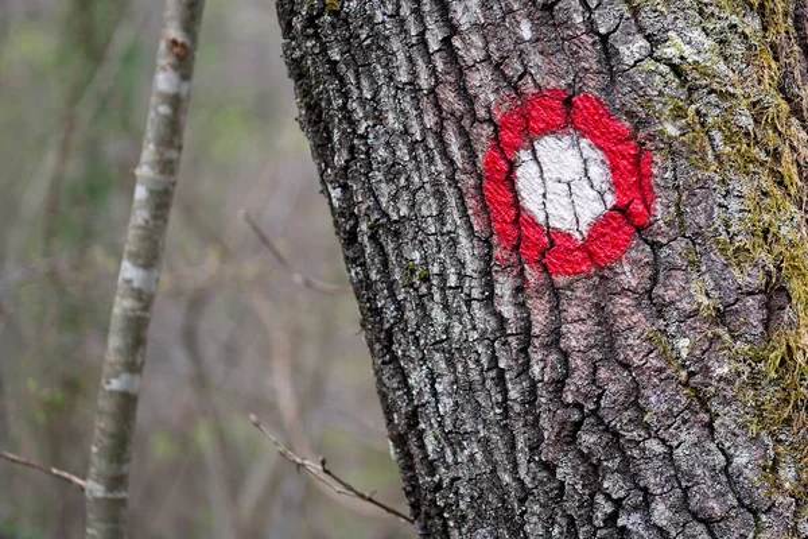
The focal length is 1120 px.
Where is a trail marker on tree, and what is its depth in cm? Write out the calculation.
Position in the image: (567, 183)
Opposite edges: (536, 94), (595, 267)
Span in pixels = √((595 − 536)² + (267 − 94)²) = 183 px
Real span ≈ 9.5 cm
Distance from the camera = focal length × real span / span in pixels = 1120 × 9.5 / 183 = 58.1 cm
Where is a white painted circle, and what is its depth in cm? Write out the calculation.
Position in the image: (564, 182)
Opposite edges: (533, 142), (594, 223)
Span in pixels = √((594 − 533)² + (223 − 142)²) = 101 px
Real span ≈ 5.3 cm
Distance from the camera = focal length × real span / span in pixels = 1120 × 5.3 / 101 = 58.8 cm
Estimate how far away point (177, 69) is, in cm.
85.4
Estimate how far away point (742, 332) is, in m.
0.570
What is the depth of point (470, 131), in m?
0.586
